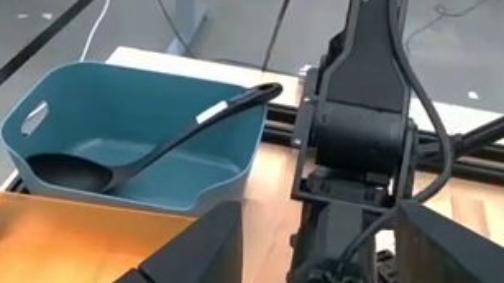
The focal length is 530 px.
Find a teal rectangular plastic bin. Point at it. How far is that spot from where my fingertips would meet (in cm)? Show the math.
Where the fingertips would meet: at (321, 229), depth ≈ 11.0 cm
Teal rectangular plastic bin: at (115, 109), depth ≈ 71.1 cm
Forward = object depth − fingertip depth = 71.1 − 11.0 = 60.1 cm
Right of the fingertips ≈ -21.9 cm
Down from the fingertips ≈ -5.5 cm
Total distance = √(forward² + right² + down²) = √(60.1² + (-21.9)² + (-5.5)²) = 64.2 cm
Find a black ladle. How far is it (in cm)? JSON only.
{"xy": [73, 171], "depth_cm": 64.0}
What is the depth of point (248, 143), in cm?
68.9
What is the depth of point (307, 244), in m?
0.364
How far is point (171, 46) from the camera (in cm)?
266.9
